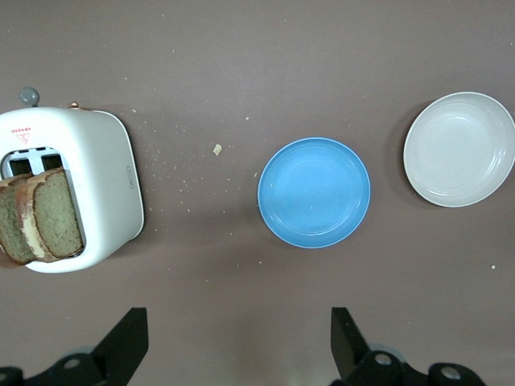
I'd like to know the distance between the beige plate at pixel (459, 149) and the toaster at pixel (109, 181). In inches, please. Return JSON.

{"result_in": 22.6}

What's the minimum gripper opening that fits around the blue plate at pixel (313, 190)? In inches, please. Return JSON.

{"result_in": 7.9}

